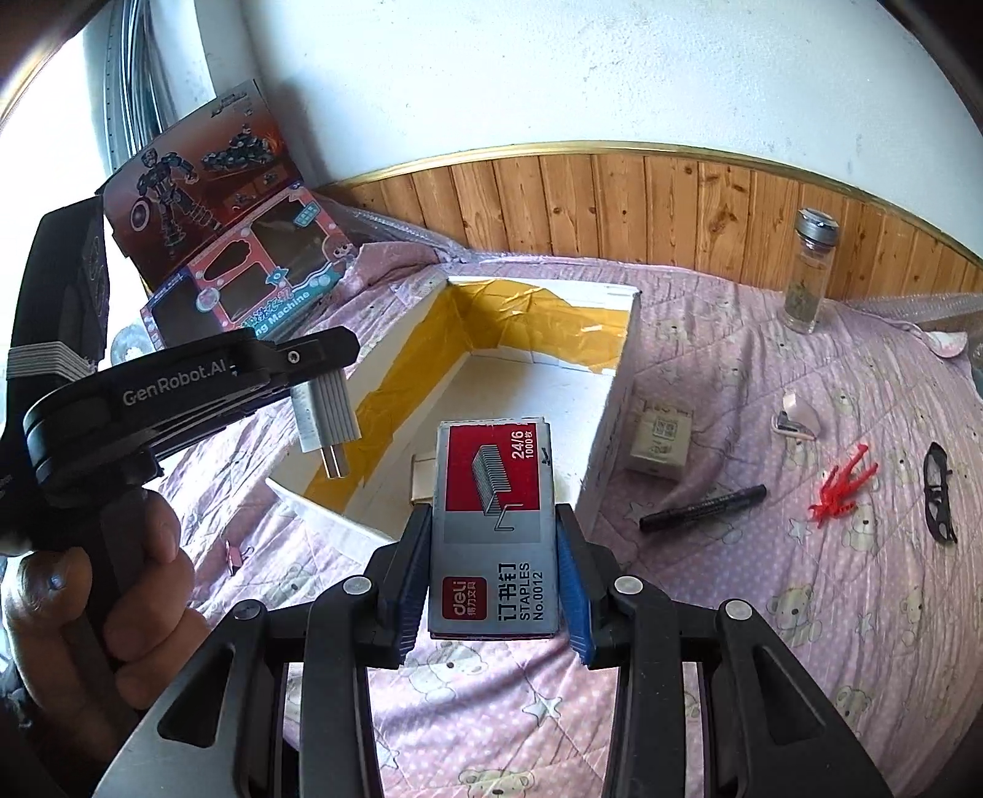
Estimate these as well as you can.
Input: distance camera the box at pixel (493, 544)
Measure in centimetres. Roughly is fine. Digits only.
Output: 11
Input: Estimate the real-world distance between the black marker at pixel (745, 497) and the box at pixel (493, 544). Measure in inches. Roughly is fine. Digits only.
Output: 11
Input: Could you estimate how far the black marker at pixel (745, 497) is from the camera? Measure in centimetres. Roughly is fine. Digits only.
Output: 28
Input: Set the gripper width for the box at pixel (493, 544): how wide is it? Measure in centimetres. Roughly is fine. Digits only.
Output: 4
